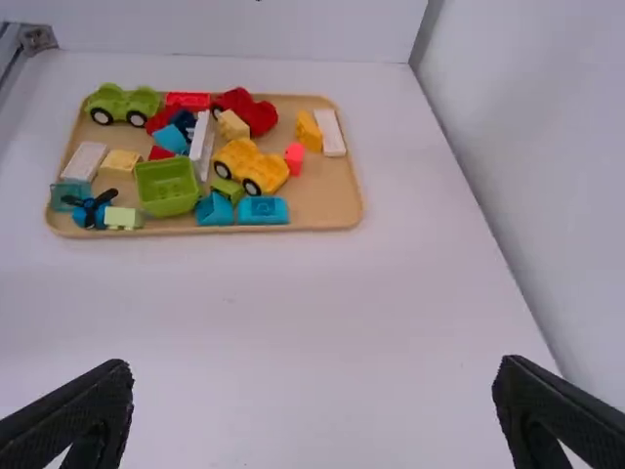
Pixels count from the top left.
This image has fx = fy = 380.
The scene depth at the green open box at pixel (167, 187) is 46.7 centimetres.
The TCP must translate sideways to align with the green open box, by 18.1 centimetres to the left.
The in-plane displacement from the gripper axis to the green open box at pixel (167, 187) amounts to 18.1 centimetres to the left and 7.4 centimetres down.
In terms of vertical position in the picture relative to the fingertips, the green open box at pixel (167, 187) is further up.
